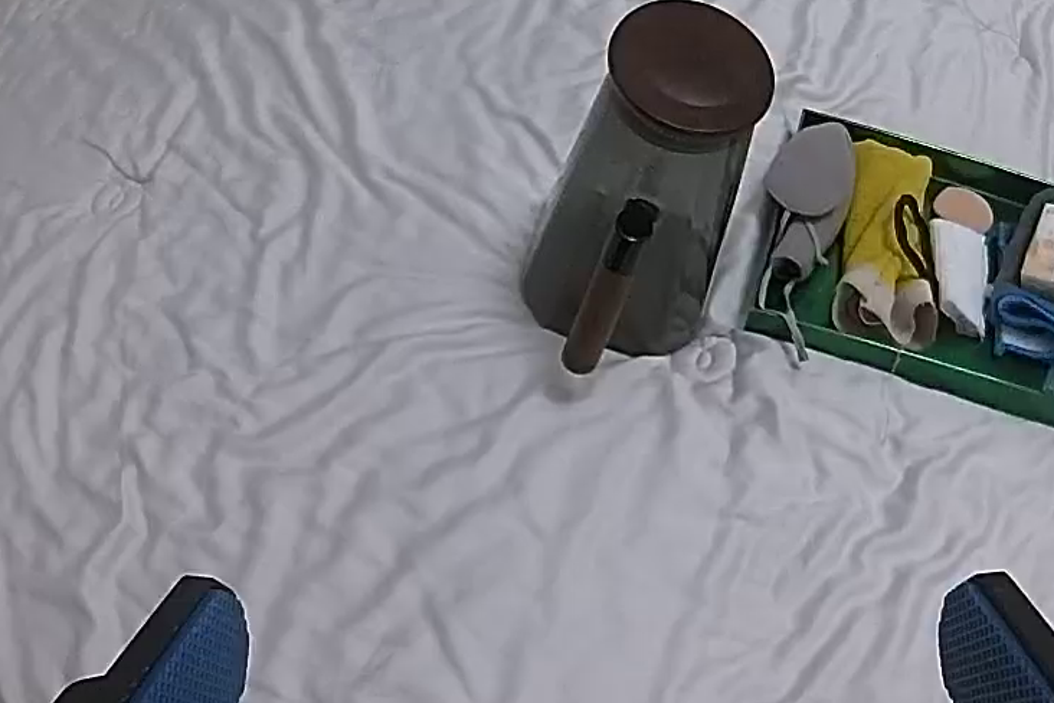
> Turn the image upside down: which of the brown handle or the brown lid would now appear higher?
the brown handle
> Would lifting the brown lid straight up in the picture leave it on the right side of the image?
yes
